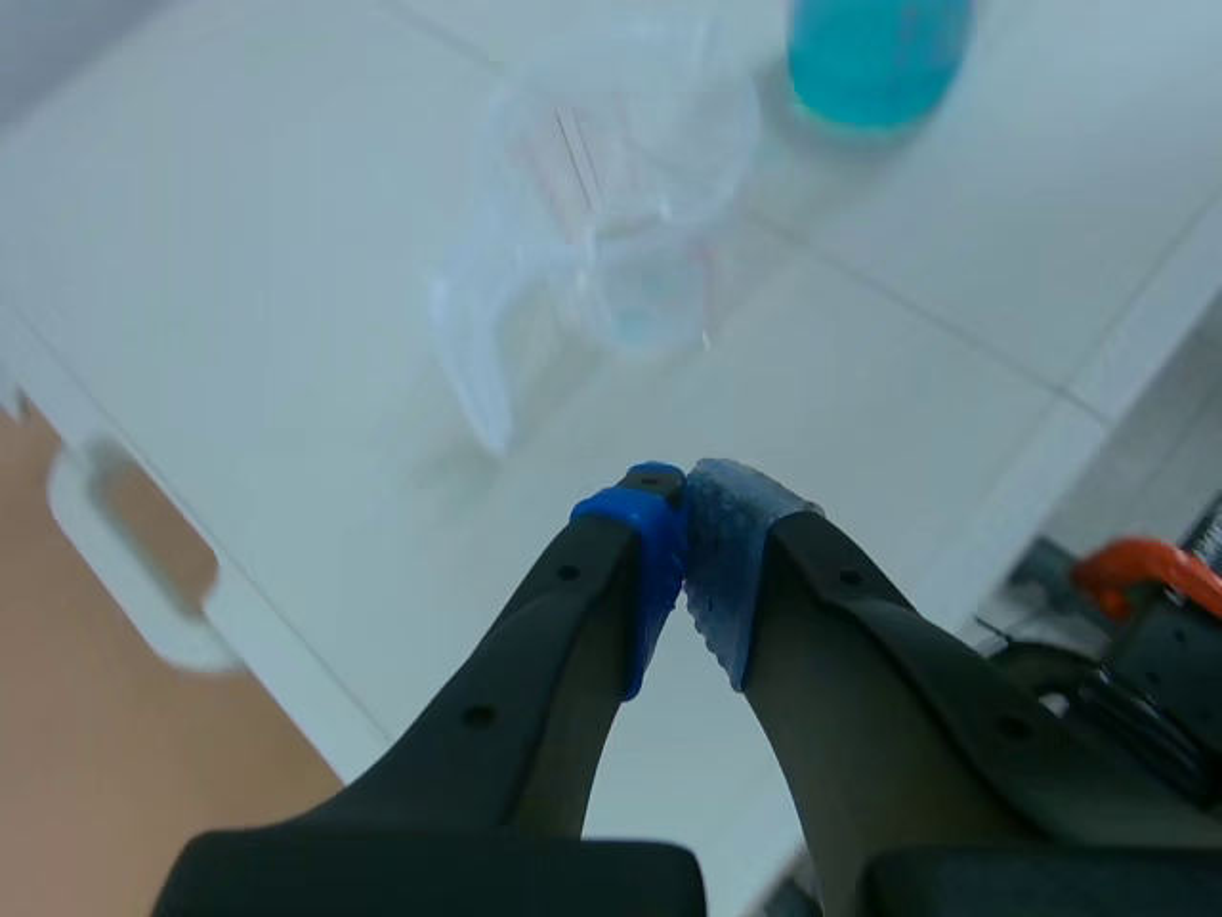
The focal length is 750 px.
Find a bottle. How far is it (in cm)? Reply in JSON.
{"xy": [871, 62], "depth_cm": 29.3}
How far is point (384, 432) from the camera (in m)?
0.316
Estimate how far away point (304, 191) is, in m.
0.379
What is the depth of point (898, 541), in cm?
26.4
